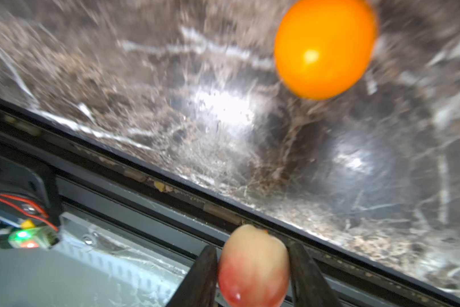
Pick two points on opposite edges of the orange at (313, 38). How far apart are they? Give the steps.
Real size ≈ 3.0 cm
Opposite edges: (278, 29), (370, 55)
Apparent size = √((370 - 278)² + (55 - 29)²) = 96 px
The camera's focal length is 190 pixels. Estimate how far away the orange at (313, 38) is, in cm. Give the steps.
Distance = focal length × real size / apparent size = 190 × 3.0 / 96 = 5.9 cm
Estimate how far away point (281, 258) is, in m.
0.089
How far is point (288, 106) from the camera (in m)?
0.097
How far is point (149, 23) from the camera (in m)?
0.093
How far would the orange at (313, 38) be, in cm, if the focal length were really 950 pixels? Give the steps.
Distance = focal length × real size / apparent size = 950 × 3.0 / 96 = 29.7 cm
